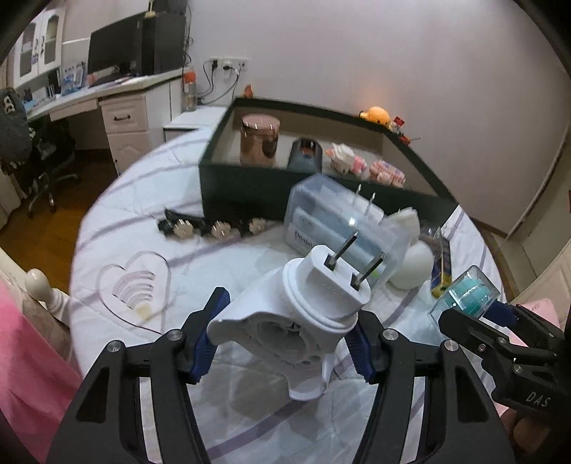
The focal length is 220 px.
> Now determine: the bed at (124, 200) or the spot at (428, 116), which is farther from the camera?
the spot at (428, 116)
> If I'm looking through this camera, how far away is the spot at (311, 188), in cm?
roughly 14.6cm
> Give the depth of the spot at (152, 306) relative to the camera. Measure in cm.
roughly 12.5cm
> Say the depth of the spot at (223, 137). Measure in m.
roughly 0.242m
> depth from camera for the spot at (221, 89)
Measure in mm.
roughly 1138mm
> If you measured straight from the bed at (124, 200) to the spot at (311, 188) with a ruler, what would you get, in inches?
roughly 7.3in
